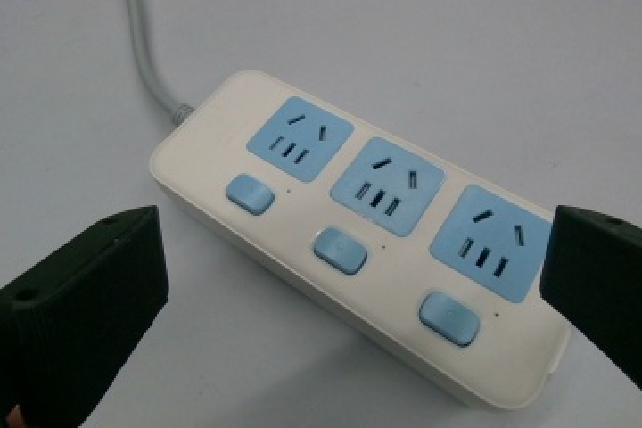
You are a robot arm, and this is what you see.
In reality, the blue switch at [446, 316] is 1.1 cm wide.
Tip to tip, the blue switch at [446, 316] measures about 1.8 cm.
The straight-line distance between the power strip at [398, 239] and the blue switch at [446, 316] is 3.0 cm.
The blue switch at [446, 316] sits 12.2 cm from the camera.
Looking through the camera, the power strip at [398, 239] is about 13.7 cm away.
